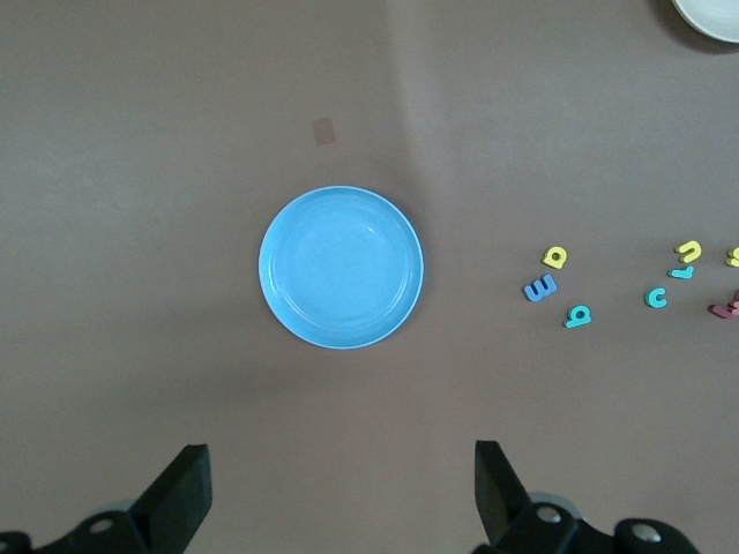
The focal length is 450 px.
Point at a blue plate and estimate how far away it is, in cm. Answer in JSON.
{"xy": [341, 266], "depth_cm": 55.7}
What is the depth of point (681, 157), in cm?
53.6
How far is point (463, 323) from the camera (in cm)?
57.3
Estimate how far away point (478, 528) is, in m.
0.620
